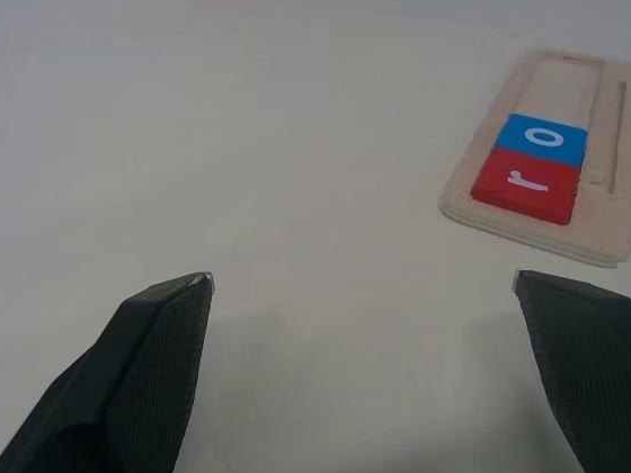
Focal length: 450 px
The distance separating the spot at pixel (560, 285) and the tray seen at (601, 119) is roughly 6.1in.
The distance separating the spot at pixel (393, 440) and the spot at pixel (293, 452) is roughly 0.9in.
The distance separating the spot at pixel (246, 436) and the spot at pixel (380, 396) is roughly 1.3in.
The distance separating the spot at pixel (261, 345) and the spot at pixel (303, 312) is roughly 0.6in.
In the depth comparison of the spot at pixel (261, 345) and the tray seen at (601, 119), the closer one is the spot at pixel (261, 345).
